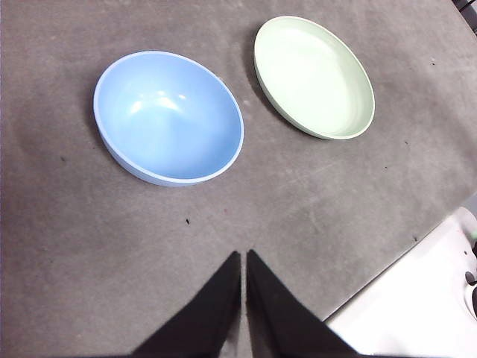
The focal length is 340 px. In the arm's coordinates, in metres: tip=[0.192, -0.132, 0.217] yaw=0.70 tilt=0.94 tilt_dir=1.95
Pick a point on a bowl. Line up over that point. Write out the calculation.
Bowl: at (169, 121)
Where the gripper would land: (152, 324)
Offset right in the image ≈ -0.011 m, ignoring height (the point only appears right of the landing spot because of the viewpoint)
Offset up in the image ≈ 0.192 m
Image right, in the arm's axes = (cos(yaw), sin(yaw)) = (cos(0.70), sin(0.70)) = (0.765, 0.644)
Image up, in the arm's axes = (-sin(yaw), cos(yaw)) = (-0.644, 0.765)
Move = offset right × image right + offset up × image up = -0.011 × (0.765, 0.644) + 0.192 × (-0.644, 0.765) = (-0.132, 0.140) m
New position = tip + move = (0.192, -0.132) + (-0.132, 0.140) = (0.060, 0.008) m
Length of the move = √((-0.132)² + 0.140²) = 0.192 m
Lined up already (within 0.02 m)? 0.192 ≥ 0.02, so no
